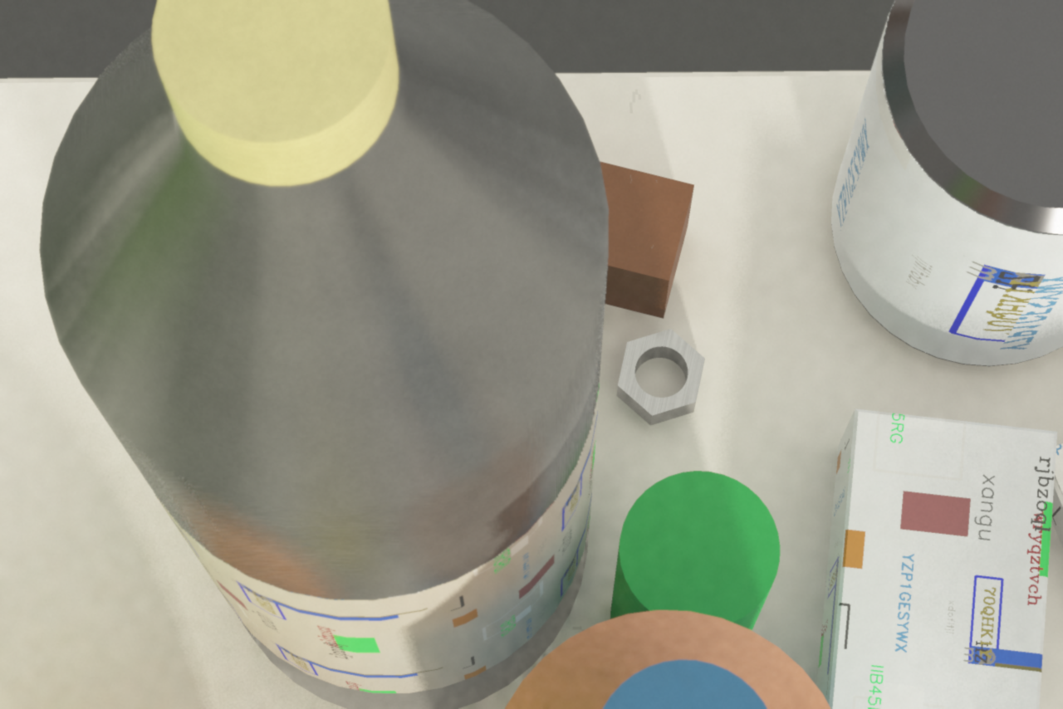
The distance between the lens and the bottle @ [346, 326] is 36 centimetres.
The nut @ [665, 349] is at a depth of 63 centimetres.
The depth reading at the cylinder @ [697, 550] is 54 centimetres.
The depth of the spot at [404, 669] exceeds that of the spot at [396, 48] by 19 centimetres.
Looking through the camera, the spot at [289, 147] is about 32 centimetres away.
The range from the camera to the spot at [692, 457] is 63 centimetres.
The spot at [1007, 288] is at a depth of 57 centimetres.
